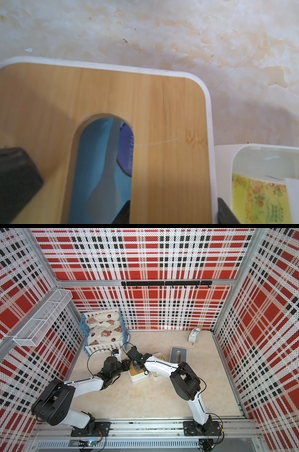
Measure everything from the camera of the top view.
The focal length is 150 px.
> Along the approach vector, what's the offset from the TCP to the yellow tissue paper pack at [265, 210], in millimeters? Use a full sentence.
Looking down the gripper's axis, the fingertips are behind the yellow tissue paper pack at [265, 210] by 24 millimeters.
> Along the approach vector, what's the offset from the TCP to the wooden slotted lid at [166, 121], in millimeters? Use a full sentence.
Looking down the gripper's axis, the fingertips are behind the wooden slotted lid at [166, 121] by 17 millimeters.
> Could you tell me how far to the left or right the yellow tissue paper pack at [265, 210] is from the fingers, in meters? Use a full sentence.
Measured sideways from the fingers, the position of the yellow tissue paper pack at [265, 210] is 0.077 meters to the right.
